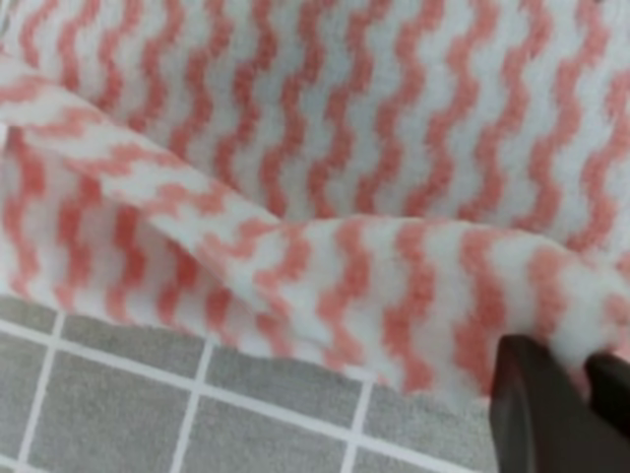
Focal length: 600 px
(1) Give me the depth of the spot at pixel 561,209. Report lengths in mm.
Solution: Around 160 mm.
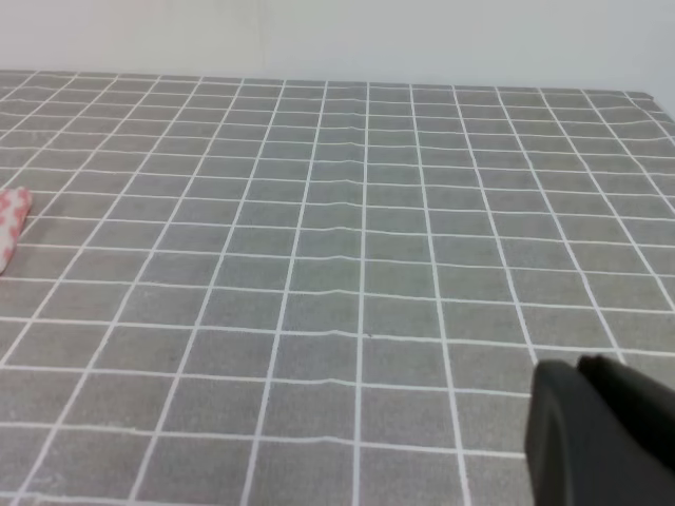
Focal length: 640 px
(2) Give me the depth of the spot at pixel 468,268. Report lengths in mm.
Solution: Around 406 mm.
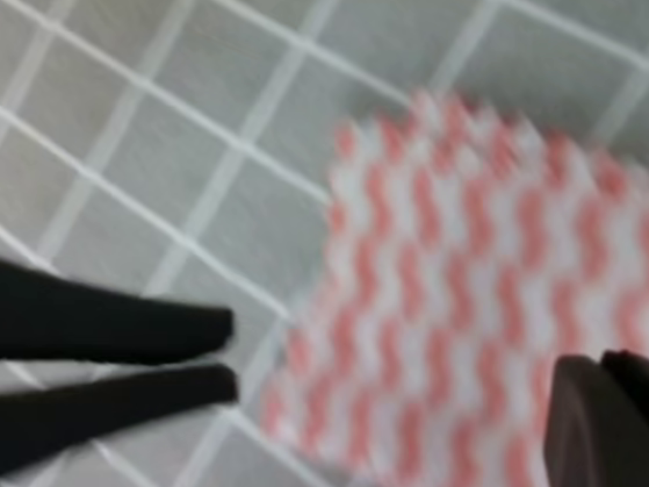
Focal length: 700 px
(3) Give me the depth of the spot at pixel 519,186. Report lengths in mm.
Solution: Around 192 mm.
